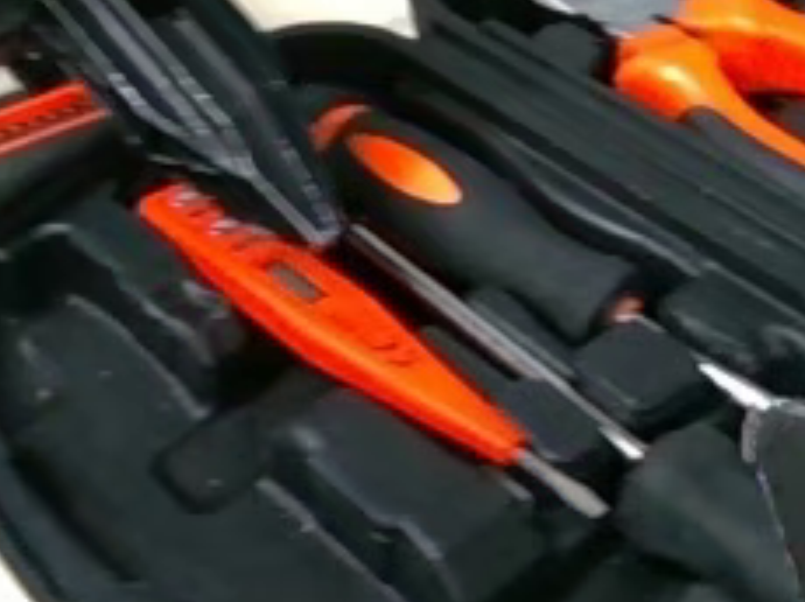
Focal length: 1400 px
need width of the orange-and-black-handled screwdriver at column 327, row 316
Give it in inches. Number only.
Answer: 0.7
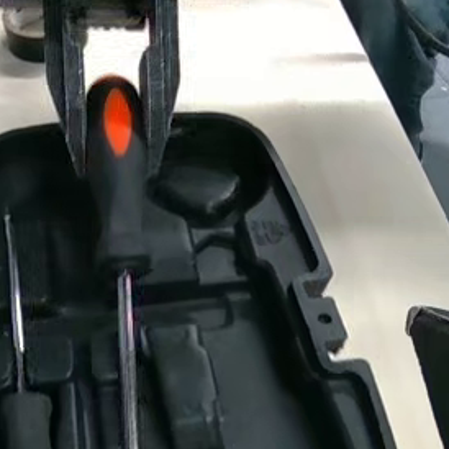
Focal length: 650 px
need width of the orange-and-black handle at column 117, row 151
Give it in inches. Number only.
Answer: 0.9
